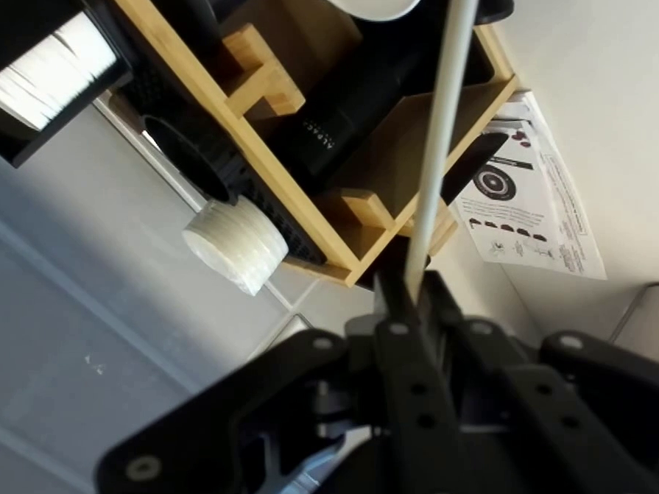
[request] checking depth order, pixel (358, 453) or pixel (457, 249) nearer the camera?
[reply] pixel (358, 453)
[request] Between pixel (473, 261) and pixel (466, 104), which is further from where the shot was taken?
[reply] pixel (473, 261)
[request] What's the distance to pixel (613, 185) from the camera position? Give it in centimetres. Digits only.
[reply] 40.8
